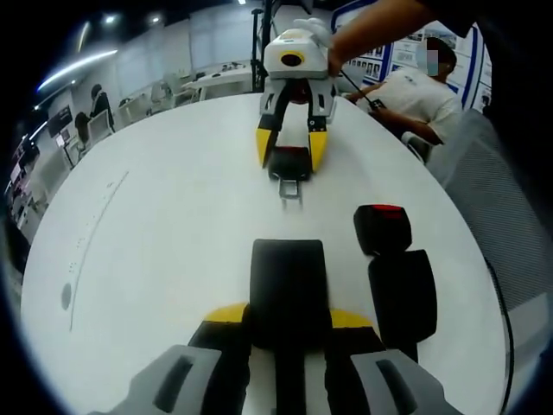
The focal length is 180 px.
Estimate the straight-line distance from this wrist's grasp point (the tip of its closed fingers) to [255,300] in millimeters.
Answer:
30

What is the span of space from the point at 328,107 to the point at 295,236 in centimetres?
16.7

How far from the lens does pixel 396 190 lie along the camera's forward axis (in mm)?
219

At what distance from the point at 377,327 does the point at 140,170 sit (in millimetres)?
385

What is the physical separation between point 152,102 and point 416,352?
386.2cm

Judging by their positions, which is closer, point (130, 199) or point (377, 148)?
point (130, 199)

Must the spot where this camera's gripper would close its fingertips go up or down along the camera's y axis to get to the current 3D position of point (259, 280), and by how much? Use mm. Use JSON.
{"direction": "up", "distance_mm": 24}

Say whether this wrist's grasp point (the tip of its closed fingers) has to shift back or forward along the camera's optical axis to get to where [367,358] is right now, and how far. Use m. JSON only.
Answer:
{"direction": "back", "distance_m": 0.062}

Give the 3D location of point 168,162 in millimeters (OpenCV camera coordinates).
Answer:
(-191, -98, 244)

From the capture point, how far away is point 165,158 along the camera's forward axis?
0.254 m

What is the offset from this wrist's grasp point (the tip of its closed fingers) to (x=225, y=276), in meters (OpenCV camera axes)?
(-0.052, -0.015, 0.023)

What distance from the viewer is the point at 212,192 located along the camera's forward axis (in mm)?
200

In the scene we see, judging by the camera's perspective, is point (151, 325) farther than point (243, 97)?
No

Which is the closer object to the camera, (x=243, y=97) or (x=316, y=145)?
(x=316, y=145)

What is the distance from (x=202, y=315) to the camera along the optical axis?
0.116 metres

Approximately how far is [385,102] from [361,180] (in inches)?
35.25

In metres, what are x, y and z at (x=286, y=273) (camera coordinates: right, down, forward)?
(0.001, 0.031, 0.108)

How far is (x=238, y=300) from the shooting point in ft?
0.417

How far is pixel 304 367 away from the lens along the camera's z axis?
0.313 feet

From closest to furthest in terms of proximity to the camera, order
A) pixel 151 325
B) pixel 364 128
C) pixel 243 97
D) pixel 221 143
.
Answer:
pixel 151 325 < pixel 221 143 < pixel 364 128 < pixel 243 97

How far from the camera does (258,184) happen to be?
21.0 centimetres

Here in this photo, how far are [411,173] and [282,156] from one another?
0.228 m

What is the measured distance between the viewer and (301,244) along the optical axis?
122mm

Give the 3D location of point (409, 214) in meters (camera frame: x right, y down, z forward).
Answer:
(0.157, -0.010, 0.191)

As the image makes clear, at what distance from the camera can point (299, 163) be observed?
203 mm

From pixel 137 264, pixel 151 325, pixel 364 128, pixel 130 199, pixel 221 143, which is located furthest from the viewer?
pixel 364 128

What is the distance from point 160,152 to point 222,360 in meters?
0.357
